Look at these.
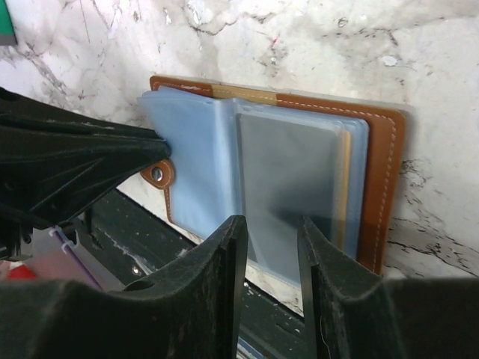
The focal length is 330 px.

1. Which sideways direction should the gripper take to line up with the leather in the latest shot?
right
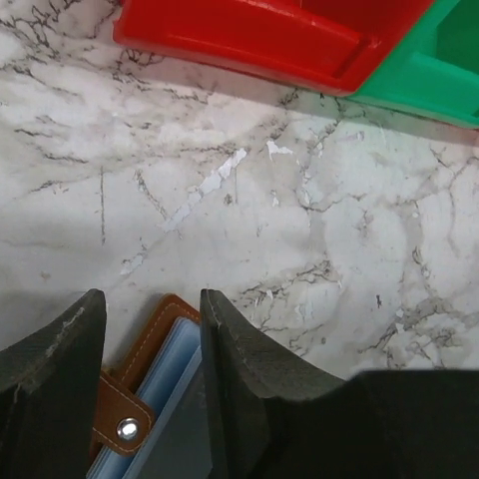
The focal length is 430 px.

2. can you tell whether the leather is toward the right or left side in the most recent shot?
left
